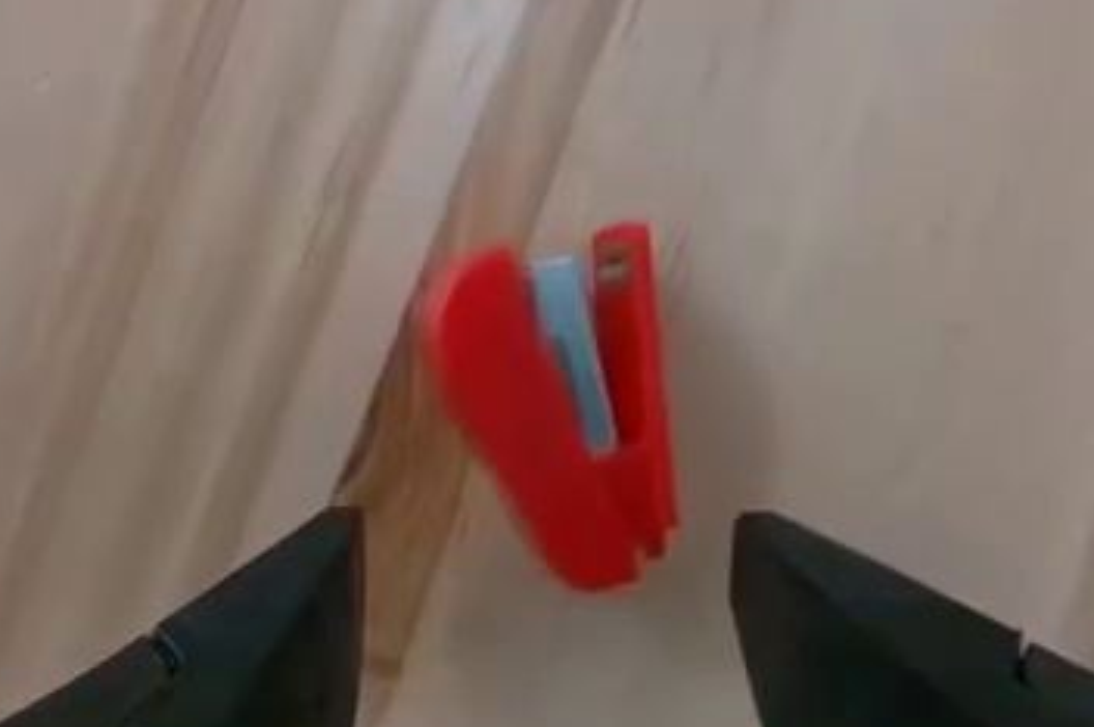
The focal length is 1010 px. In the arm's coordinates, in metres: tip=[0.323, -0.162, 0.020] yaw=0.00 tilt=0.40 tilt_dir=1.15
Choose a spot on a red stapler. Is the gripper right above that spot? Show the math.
Red stapler: at (564, 414)
Where the gripper would land: (544, 564)
Error right in the image ≈ 0.001 m
Error up in the image ≈ 0.017 m
Image right, in the arm's axes = (cos(yaw), sin(yaw)) = (cos(0.00), sin(0.00)) = (1.000, 0.000)
Image up, in the arm's axes = (-sin(yaw), cos(yaw)) = (0.000, 1.000)
Move = error right × image right + error up × image up = 0.001 × (1.000, 0.000) + 0.017 × (0.000, 1.000) = (0.001, 0.017) m
Goal = tip + move = (0.323, -0.162) + (0.001, 0.017) = (0.324, -0.145) m
Distance to move = √(0.001² + 0.017²) = 0.017 m
Lined up (within 0.02 m)? 0.017 < 0.02, so yes
